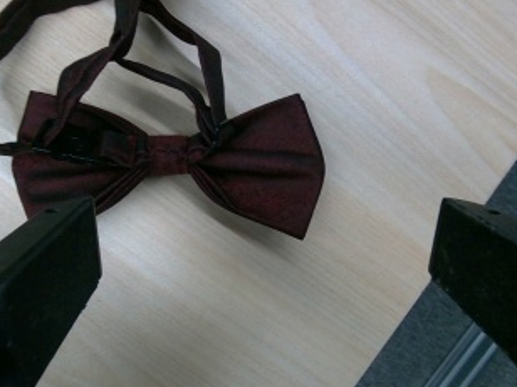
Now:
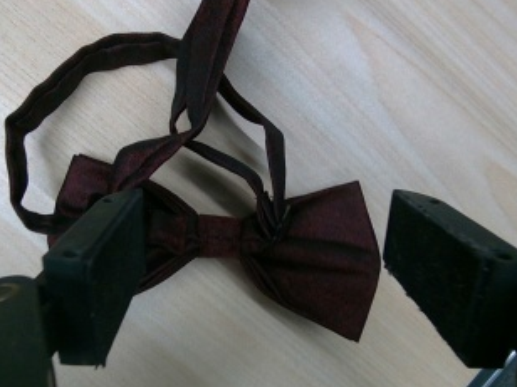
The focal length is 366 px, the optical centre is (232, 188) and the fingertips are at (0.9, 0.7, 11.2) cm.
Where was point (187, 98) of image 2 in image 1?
[118, 17]
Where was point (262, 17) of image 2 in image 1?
out of view
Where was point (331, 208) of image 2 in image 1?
[275, 121]
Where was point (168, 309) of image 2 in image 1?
[133, 231]
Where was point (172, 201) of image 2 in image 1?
[123, 125]
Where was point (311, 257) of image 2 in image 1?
[255, 163]
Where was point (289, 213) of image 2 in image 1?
[231, 124]
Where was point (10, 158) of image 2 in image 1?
out of view
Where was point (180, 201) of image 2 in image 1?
[131, 125]
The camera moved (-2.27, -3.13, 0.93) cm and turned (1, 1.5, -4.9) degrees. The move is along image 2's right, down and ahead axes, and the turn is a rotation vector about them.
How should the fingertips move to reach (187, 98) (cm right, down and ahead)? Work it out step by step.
In image 1: (118, 17)
Lens distortion: small
With the camera's turn undone = (118, 17) rotated by (-1, -1.5, 4.9) degrees = (123, 14)
Disparity in y = 14 - 98 = -84 px
Pixels from centre = 14 - 188 = -174 px
Depth = (focal length * move down - pixels from centre * move ahead) / disparity = (366 * (-3.13) - (-174) * 0.93) / (-84) = (-1145.58 - (-161.82)) / (-84) = -983.76 / (-84) = 11.7 cm
Right of the camera = (x - centre x) * depth / focal length = (187 - 232) * 11.7 / 366 = -1.4 cm
Down from the camera = (y - centre y) * depth / focal length = (98 - 188) * 11.7 / 366 = -2.9 cm
Offset = (right, down, depth) - fingertips = (-1.4, -2.9, 11.7) - (0.9, 0.7, 11.2) = (-2.3, -3.6, 0.5) cm
Between the fingers? no
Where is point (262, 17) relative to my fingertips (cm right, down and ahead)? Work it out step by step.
In image 1: out of view, so can't triangulate
Estimated depth: about 14.5 cm
Right of the camera = (x - centre x) * depth / focal length = (262 - 232) * 14.5 / 366 = 1.2 cm
Down from the camera = (y - centre y) * depth / focal length = (17 - 188) * 14.5 / 366 = -6.8 cm
Offset = (right, down, depth) - fingertips = (1.2, -6.8, 14.5) - (0.9, 0.7, 11.2) = (0.3, -7.5, 3.3) cm
Between the fingers? no
